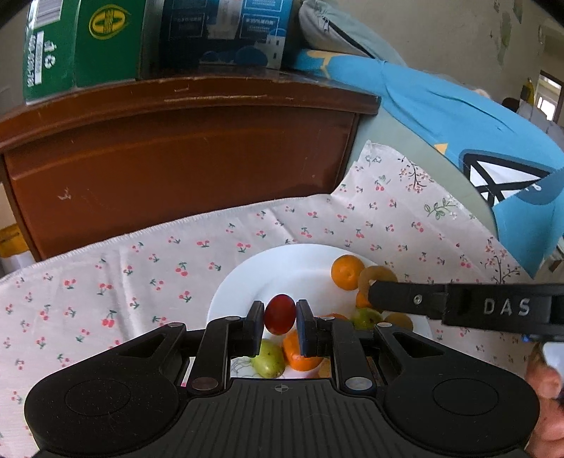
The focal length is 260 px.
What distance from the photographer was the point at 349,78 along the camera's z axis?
353 mm

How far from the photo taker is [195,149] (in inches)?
9.88

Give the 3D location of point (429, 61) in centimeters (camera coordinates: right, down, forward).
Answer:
(61.2, -75.9, 77.6)

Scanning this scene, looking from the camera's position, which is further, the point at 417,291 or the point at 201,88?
the point at 201,88

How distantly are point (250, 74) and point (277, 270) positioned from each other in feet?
0.70

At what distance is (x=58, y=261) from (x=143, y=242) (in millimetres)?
108

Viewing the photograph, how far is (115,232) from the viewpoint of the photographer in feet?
0.84

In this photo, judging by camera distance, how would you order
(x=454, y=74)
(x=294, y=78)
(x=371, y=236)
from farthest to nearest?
(x=454, y=74), (x=371, y=236), (x=294, y=78)

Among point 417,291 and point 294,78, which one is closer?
point 417,291

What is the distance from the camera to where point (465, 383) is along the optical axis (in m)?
0.05

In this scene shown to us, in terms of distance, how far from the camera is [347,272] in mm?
243

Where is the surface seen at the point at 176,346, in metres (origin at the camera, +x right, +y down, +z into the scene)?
(-0.037, 0.036, 0.083)

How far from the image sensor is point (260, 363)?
0.562 feet

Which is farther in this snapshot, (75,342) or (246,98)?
(246,98)

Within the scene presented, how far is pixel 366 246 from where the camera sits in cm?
32.8

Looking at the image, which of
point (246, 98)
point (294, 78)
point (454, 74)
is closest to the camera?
point (246, 98)

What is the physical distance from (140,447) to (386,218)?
36.6cm

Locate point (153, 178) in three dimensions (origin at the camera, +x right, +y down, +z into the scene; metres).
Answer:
(-0.135, -0.068, 0.245)

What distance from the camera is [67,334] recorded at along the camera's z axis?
6.46 inches

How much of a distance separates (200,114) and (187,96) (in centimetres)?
3.2

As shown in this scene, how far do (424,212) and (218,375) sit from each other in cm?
32.0

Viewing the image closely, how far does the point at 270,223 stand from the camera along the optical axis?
1.056 feet

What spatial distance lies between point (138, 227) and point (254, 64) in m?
0.35
